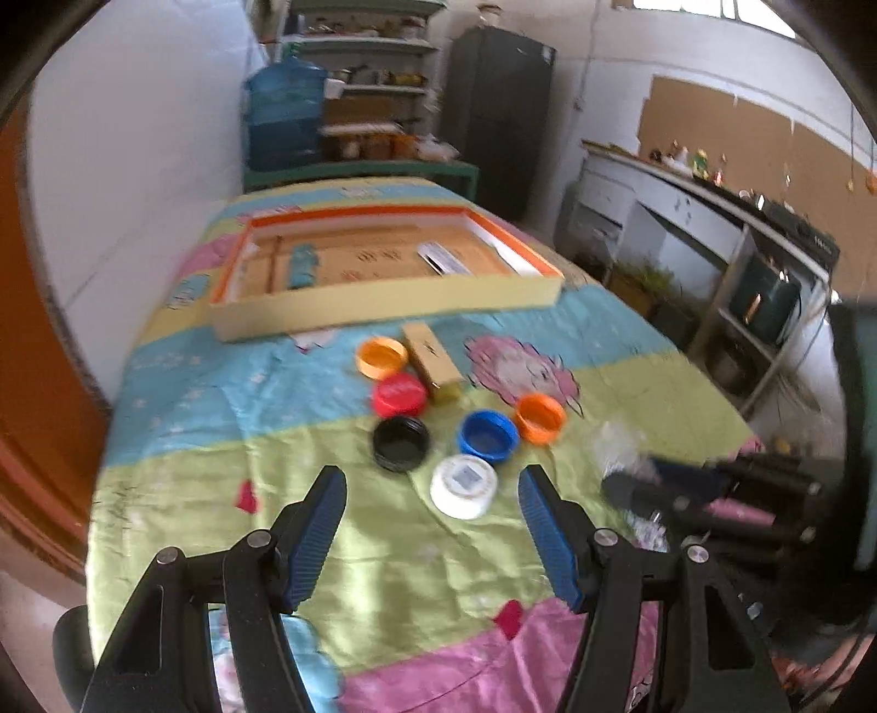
Jaw opening for the white cap?
A) 1.4 centimeters B) 3.0 centimeters
B
Check which of the white cap and the shallow orange-rimmed tray is farther from the camera.
A) the shallow orange-rimmed tray B) the white cap
A
